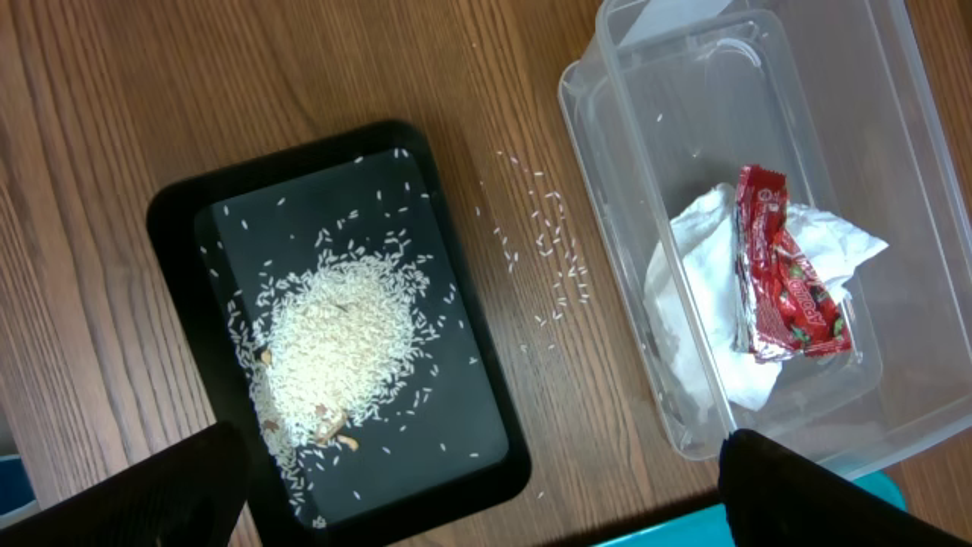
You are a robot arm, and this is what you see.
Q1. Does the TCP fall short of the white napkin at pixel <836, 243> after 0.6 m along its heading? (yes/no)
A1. no

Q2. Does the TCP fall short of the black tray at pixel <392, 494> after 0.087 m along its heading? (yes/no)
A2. yes

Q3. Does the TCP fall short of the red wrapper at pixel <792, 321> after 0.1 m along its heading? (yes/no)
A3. yes

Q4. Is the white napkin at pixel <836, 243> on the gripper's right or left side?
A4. right

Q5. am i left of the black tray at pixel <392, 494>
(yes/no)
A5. no

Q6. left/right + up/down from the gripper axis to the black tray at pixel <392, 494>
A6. left 0.07 m, then down 0.24 m

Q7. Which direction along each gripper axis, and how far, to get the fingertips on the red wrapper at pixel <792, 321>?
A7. right 0.21 m, then down 0.10 m, then forward 0.21 m

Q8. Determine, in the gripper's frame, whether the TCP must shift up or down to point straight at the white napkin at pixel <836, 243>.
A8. down

